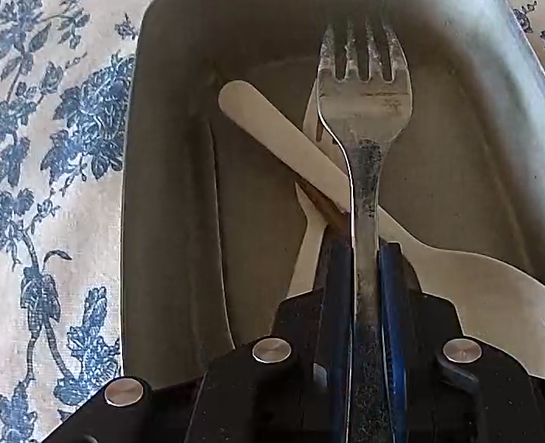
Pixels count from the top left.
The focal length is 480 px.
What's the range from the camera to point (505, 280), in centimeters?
12.5 centimeters
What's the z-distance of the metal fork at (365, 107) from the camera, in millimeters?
147 millimeters
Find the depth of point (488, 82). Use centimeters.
16.2 centimeters
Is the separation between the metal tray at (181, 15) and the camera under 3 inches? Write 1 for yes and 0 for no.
0
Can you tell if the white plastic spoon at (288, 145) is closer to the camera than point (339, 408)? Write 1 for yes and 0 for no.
0
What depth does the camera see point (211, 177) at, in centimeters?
17.8 centimeters
